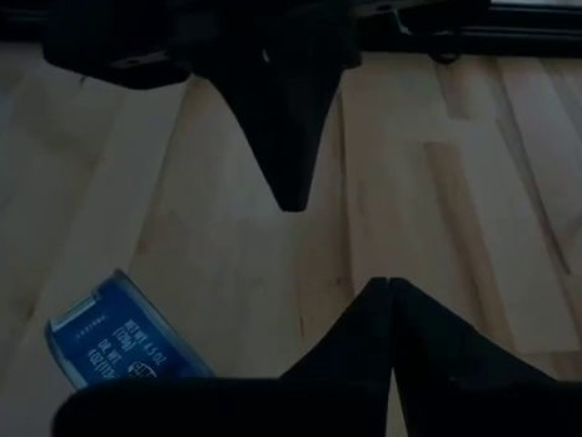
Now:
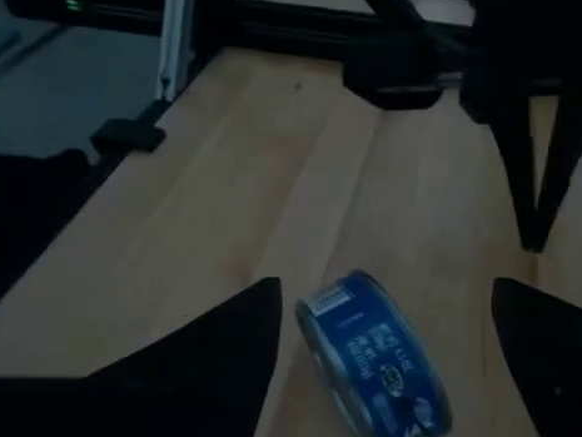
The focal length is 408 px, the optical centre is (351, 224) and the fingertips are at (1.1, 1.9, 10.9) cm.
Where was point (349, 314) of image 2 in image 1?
[91, 320]
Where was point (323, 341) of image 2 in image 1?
[59, 357]
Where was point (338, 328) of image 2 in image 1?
[77, 338]
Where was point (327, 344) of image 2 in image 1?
[62, 360]
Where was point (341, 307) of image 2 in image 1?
[83, 315]
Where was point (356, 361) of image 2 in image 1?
[98, 369]
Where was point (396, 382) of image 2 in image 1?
[148, 378]
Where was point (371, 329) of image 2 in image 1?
[115, 331]
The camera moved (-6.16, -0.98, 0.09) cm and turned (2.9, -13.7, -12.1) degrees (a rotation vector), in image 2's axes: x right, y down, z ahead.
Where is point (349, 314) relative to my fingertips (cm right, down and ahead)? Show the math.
Match in image 1: (91, 320)
Lens distortion: small
Without the rotation = (91, 320) rotated by (-2.9, 13.7, 12.1) degrees = (196, 288)
Disparity in x = 196 - 349 = -153 px
Pixels from centre = 196 - 351 = -155 px
Depth = (focal length × move right - pixels from centre × move ahead) / disparity = (408 × (-6.16) - (-155) × 0.09) / (-153) = (-2513.28 - (-13.95)) / (-153) = -2499.33 / (-153) = 16.3 cm
Right of the camera = (x - centre x) × depth / focal length = (349 - 351) × 16.3 / 408 = -0.1 cm
Down from the camera = (y - centre y) × depth / focal length = (314 - 224) × 16.3 / 408 = 3.6 cm
Offset = (right, down, depth) - fingertips = (-0.1, 3.6, 16.3) - (1.1, 1.9, 10.9) = (-1.2, 1.7, 5.4) cm
Is that point where the fingertips would close? no
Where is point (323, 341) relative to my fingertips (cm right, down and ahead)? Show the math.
Match in image 1: (59, 357)
Lens distortion: small
Without the rotation = (59, 357) rotated by (-2.9, 13.7, 12.1) degrees = (164, 314)
Disparity in x = 164 - 323 = -159 px
Pixels from centre = 164 - 351 = -187 px
Depth = (focal length × move right - pixels from centre × move ahead) / disparity = (408 × (-6.16) - (-187) × 0.09) / (-159) = (-2513.28 - (-16.83)) / (-159) = -2496.45 / (-159) = 15.7 cm
Right of the camera = (x - centre x) × depth / focal length = (323 - 351) × 15.7 / 408 = -1.1 cm
Down from the camera = (y - centre y) × depth / focal length = (341 - 224) × 15.7 / 408 = 4.5 cm
Offset = (right, down, depth) - fingertips = (-1.1, 4.5, 15.7) - (1.1, 1.9, 10.9) = (-2.2, 2.6, 4.8) cm
Is that point where the fingertips would close? no
